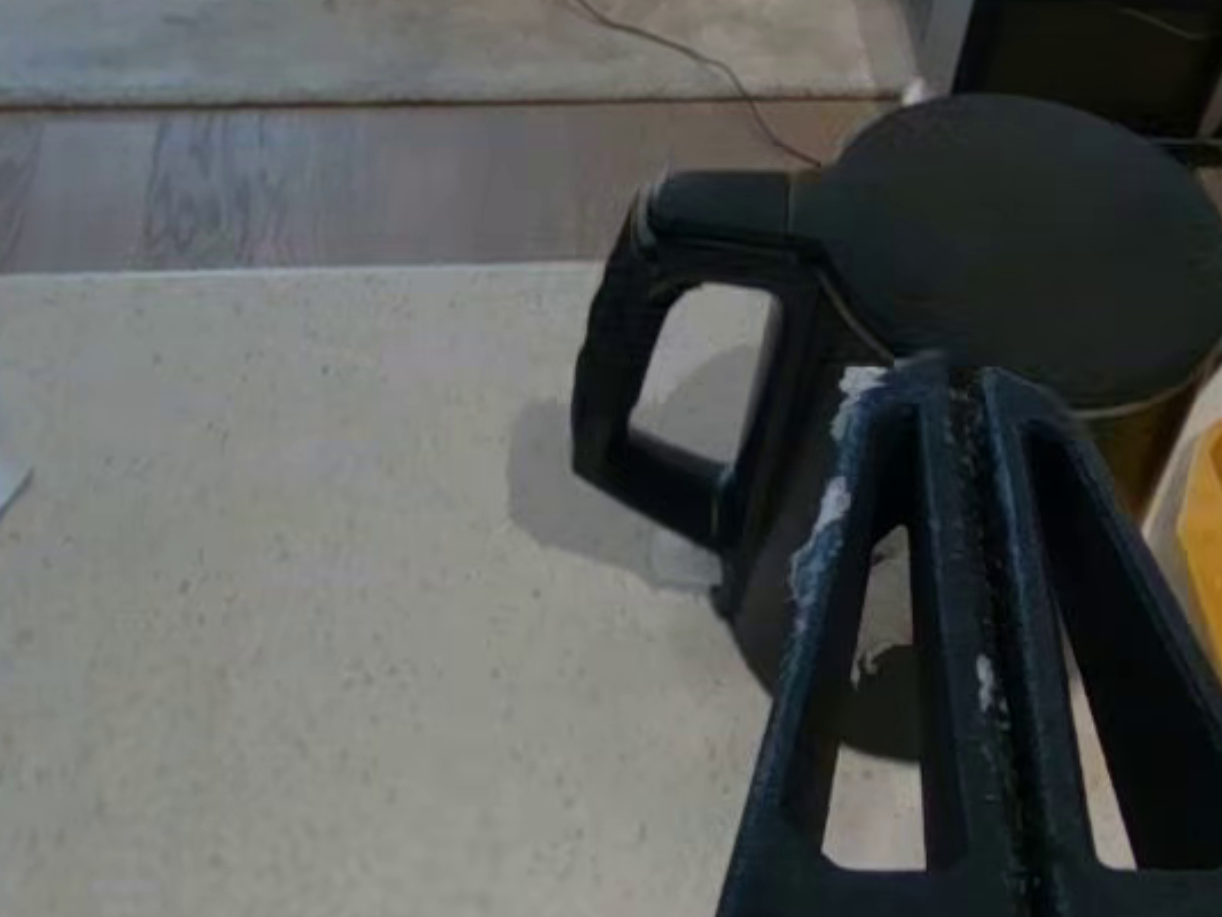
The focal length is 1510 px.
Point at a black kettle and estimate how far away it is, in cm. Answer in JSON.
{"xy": [998, 237], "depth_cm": 39.6}
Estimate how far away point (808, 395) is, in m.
0.419
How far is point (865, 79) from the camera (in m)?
2.025
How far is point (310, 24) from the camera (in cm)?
192.1
